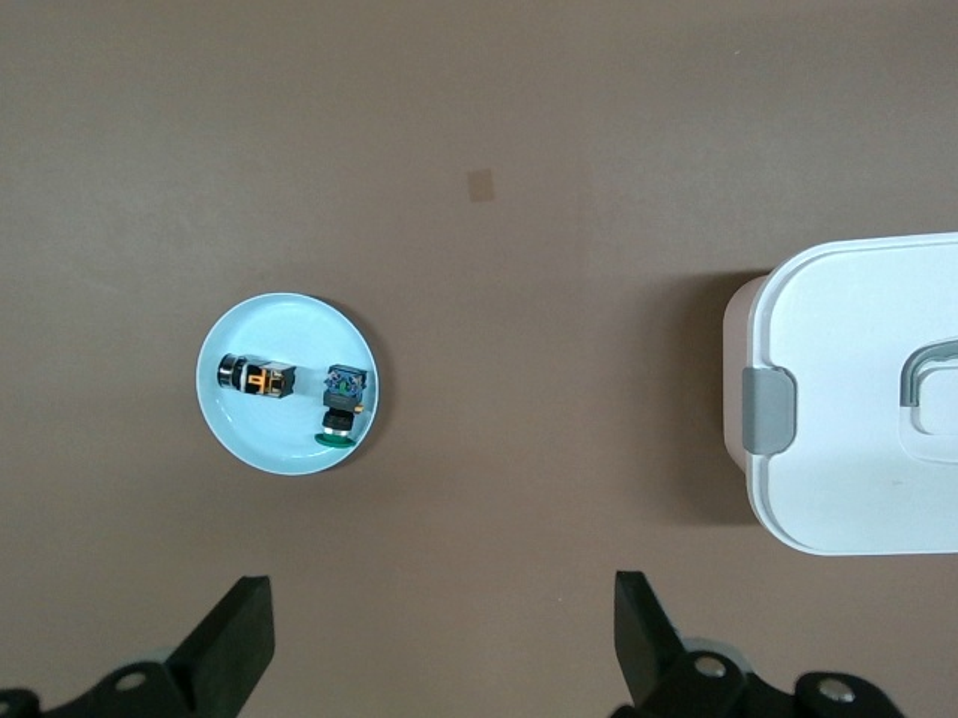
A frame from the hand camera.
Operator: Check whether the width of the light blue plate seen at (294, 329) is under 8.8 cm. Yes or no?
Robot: no
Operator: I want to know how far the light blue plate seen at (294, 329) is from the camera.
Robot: roughly 582 mm
